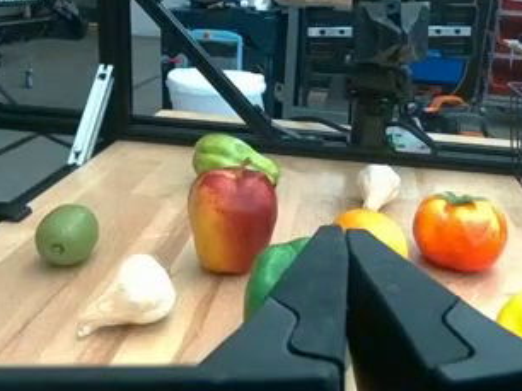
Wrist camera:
Starting a slow upward pan at the bottom of the picture, which would a viewer see before the other: the green pepper at pixel (220, 151) or the tomato at pixel (459, 222)?
The tomato
Seen by the camera, which item is not farther left, the tomato at pixel (459, 222) or the green pepper at pixel (220, 151)?
The tomato
After rotating the frame by 180°, which direction from the green pepper at pixel (220, 151), right or left, would you look to find the tomato at pixel (459, 222)?
Left
If the photo is trimmed a little at a time from the bottom, which of the green pepper at pixel (220, 151) or the tomato at pixel (459, 222) gets cut off first?
The tomato
